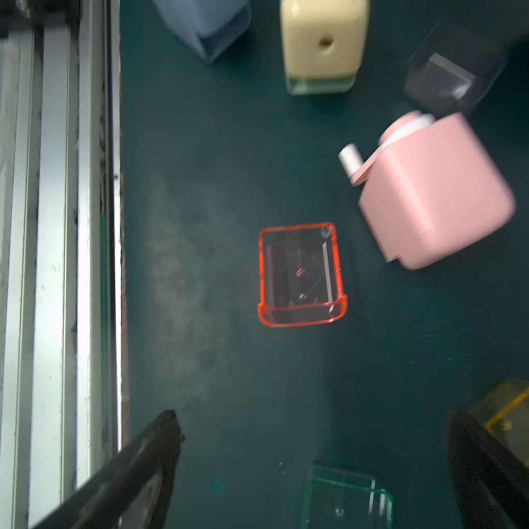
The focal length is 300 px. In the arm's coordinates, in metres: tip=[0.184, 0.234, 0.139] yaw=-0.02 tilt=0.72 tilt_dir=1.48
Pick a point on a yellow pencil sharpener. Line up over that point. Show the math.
Yellow pencil sharpener: at (517, 412)
Going straight down, the gripper lands at: (296, 381)
Gap right in the image ≈ 0.156 m
Gap up in the image ≈ -0.018 m
Image right, in the arm's axes = (cos(yaw), sin(yaw)) = (cos(-0.02), sin(-0.02)) = (1.000, -0.020)
Image up, in the arm's axes = (-sin(yaw), cos(yaw)) = (0.020, 1.000)
Move = gap right × image right + gap up × image up = 0.156 × (1.000, -0.020) + (-0.018) × (0.020, 1.000) = (0.156, -0.021) m
Goal = tip + move = (0.184, 0.234) + (0.156, -0.021) = (0.340, 0.213) m
Length of the move = √(0.156² + (-0.021)²) = 0.157 m
Lined up to begin with (within 0.02 m)? 0.157 ≥ 0.02, so no
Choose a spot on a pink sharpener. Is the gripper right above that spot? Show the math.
Pink sharpener: at (438, 195)
Going straight down, the gripper lands at: (296, 381)
Gap right in the image ≈ 0.074 m
Gap up in the image ≈ 0.100 m
Image right, in the arm's axes = (cos(yaw), sin(yaw)) = (cos(-0.02), sin(-0.02)) = (1.000, -0.020)
Image up, in the arm's axes = (-sin(yaw), cos(yaw)) = (0.020, 1.000)
Move = gap right × image right + gap up × image up = 0.074 × (1.000, -0.020) + 0.100 × (0.020, 1.000) = (0.076, 0.099) m
Goal = tip + move = (0.184, 0.234) + (0.076, 0.099) = (0.260, 0.333) m
Length of the move = √(0.076² + 0.099²) = 0.125 m
Lined up (within 0.02 m)? 0.125 ≥ 0.02, so no
